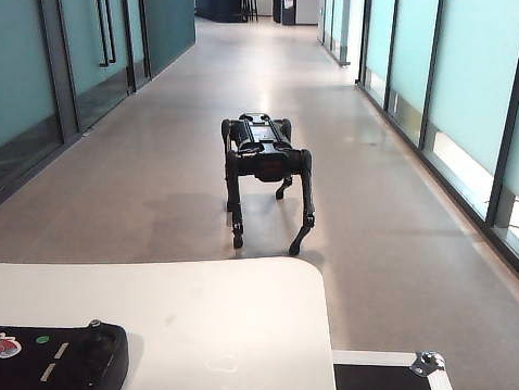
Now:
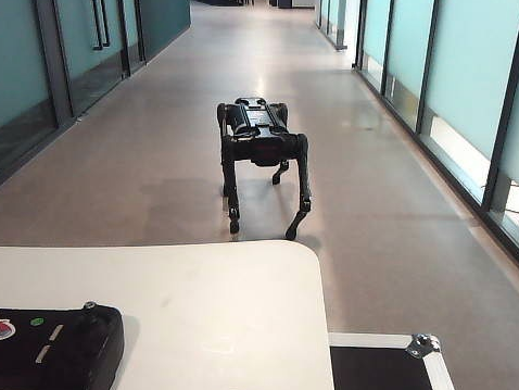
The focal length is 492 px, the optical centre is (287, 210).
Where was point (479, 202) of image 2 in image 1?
[483, 218]
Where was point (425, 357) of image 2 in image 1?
[429, 376]
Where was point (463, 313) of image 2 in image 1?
[467, 330]
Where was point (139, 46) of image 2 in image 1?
[145, 62]
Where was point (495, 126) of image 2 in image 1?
[498, 142]
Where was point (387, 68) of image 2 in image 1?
[390, 84]
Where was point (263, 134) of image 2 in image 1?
[267, 149]
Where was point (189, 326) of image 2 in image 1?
[193, 344]
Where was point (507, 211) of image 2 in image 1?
[511, 226]
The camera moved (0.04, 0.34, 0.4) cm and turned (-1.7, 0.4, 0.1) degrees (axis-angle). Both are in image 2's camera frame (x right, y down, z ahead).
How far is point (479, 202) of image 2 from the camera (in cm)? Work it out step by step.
In image 1: (483, 218)
Lens distortion: small
Corrected for the turn = (483, 218) rotated by (1.7, -0.4, -0.1) degrees = (479, 203)
Shift in y = 203 - 202 = 1 px, too small to triangulate
Depth ~ 219.5 cm
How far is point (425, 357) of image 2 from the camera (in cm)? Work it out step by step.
In image 1: (429, 376)
Lens distortion: small
Corrected for the turn = (429, 376) rotated by (1.7, -0.4, -0.1) degrees = (424, 359)
Shift in y = 359 - 357 = 2 px, too small to triangulate
Depth ~ 69.9 cm
